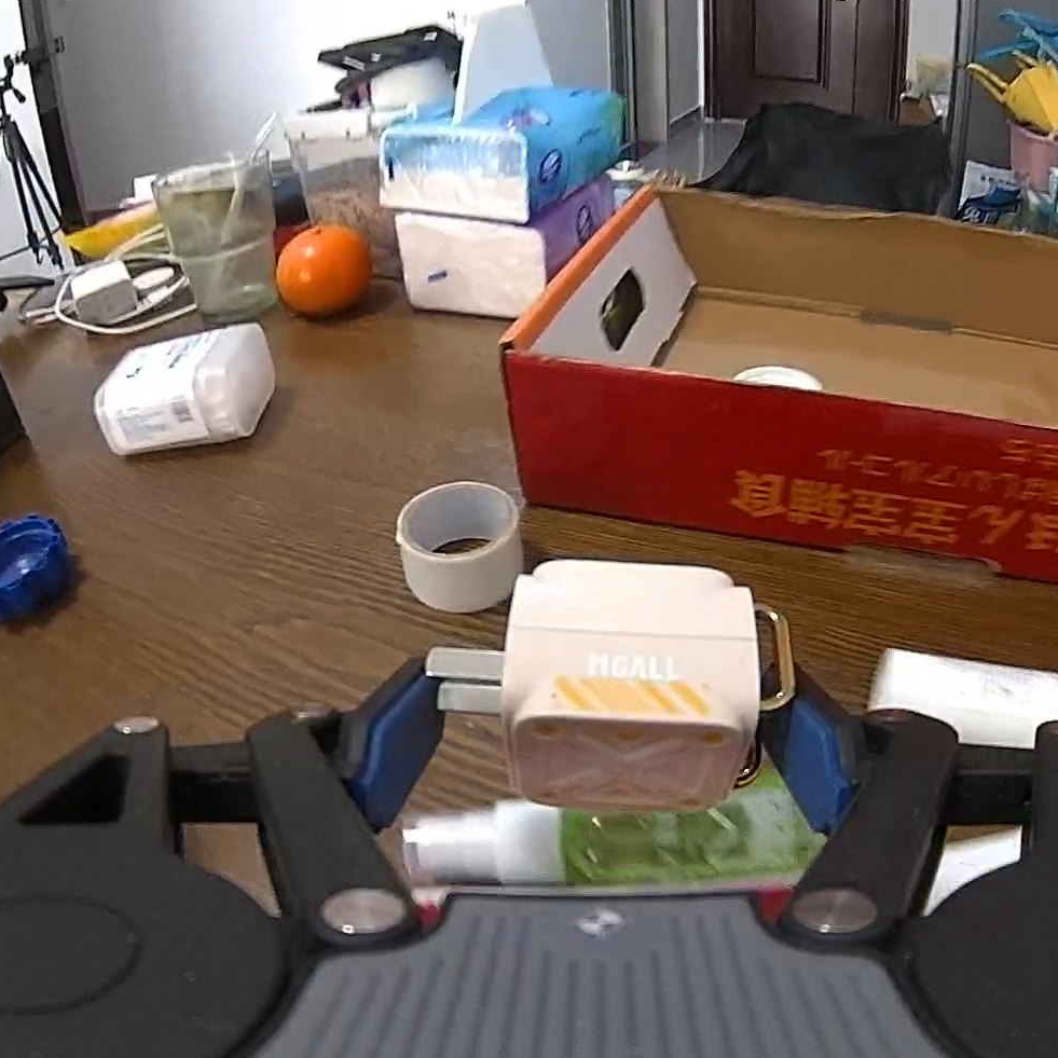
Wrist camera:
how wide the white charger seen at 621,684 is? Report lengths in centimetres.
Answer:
5.4 cm
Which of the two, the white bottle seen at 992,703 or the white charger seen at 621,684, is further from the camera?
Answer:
the white bottle
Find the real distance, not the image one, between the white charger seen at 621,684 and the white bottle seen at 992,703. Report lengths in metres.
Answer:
0.145 m
